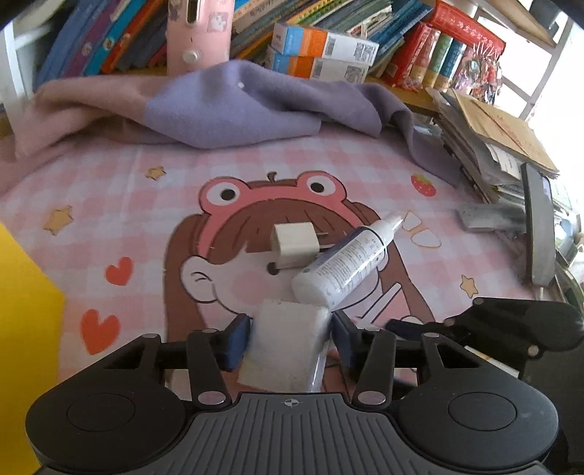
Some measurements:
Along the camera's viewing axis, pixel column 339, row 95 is 28.8 centimetres out.
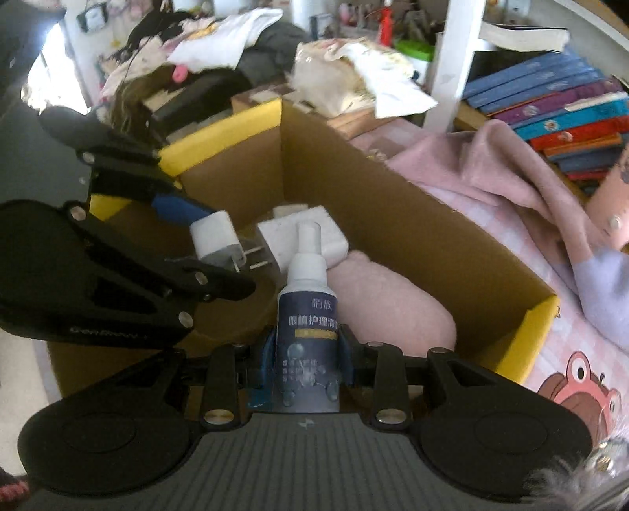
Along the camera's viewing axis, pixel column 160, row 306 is 9.6 centimetres out.
